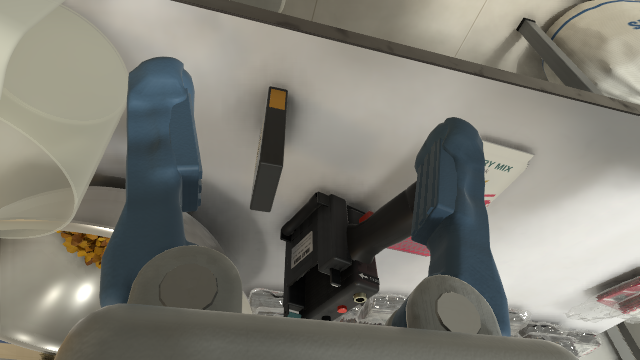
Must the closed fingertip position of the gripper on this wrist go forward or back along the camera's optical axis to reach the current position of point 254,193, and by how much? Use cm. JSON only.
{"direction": "forward", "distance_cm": 19.7}

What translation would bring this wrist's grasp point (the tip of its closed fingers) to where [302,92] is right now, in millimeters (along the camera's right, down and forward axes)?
(-16, -66, 253)

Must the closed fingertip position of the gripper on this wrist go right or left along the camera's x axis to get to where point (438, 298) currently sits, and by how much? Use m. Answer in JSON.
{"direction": "right", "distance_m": 0.025}

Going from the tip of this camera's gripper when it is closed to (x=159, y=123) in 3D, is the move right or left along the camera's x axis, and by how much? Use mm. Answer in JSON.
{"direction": "left", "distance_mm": 36}

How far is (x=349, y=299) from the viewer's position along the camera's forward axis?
0.43 meters

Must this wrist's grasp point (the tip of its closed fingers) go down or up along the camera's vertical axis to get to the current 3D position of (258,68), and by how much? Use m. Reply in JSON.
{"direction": "up", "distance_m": 0.084}

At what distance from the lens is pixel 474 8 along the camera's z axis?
1.06 meters

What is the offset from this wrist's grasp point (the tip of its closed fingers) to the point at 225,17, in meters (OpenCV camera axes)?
(-0.078, -0.116, 0.199)

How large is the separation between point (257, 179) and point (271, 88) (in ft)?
0.34

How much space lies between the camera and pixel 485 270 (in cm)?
8.6

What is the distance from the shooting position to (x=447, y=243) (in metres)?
0.09

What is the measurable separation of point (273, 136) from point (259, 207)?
6.3cm

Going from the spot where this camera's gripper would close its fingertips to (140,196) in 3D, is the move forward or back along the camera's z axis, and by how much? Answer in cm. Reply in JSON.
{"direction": "back", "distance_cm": 4.5}

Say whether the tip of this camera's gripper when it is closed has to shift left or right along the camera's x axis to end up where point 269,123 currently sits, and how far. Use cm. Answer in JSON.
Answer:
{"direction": "left", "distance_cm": 4.2}

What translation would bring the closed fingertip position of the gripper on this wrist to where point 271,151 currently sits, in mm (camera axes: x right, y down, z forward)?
(-37, -3, 183)

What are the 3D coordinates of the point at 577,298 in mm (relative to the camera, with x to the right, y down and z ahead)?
(476, 219, 706)

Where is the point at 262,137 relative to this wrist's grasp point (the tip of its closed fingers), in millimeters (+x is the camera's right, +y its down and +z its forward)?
(-46, -15, 194)

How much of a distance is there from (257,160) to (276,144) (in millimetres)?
33

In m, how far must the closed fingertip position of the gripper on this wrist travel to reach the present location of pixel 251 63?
0.25

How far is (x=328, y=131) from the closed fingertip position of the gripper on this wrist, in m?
0.29
